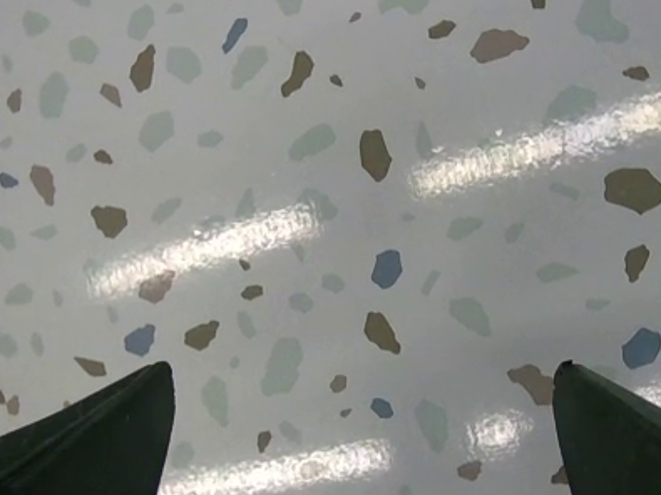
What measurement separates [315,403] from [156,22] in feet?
0.588

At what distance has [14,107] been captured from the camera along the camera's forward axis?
32.6 centimetres

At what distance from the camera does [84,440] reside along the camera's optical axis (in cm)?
10.3

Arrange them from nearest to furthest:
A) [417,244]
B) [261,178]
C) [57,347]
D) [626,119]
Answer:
[626,119] → [417,244] → [261,178] → [57,347]

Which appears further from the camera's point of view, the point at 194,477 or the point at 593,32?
the point at 194,477

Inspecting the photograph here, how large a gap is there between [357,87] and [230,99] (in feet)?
0.185

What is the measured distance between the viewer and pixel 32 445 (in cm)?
9.5

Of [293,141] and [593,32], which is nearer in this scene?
[593,32]

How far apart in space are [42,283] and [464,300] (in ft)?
0.662

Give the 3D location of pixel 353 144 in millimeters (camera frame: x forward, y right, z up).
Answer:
(269, 10, 41)

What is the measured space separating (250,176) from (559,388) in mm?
176

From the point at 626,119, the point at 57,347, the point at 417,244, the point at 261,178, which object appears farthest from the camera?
the point at 57,347

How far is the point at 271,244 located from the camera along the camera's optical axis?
28.1cm

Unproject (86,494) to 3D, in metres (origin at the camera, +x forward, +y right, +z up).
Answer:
(0.102, -0.038, -0.039)

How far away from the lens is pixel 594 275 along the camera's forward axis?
0.237 metres

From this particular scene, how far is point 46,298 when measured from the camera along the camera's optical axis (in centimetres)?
32.1

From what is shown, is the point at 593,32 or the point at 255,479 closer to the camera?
the point at 593,32

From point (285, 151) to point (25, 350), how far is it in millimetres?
165

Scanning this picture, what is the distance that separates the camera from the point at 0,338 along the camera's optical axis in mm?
331

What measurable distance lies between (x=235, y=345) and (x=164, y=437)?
14.5cm

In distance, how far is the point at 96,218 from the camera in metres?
0.311

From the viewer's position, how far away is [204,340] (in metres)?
0.292

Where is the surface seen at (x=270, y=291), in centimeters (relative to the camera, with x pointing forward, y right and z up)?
(28.1, -2.5, -1.9)
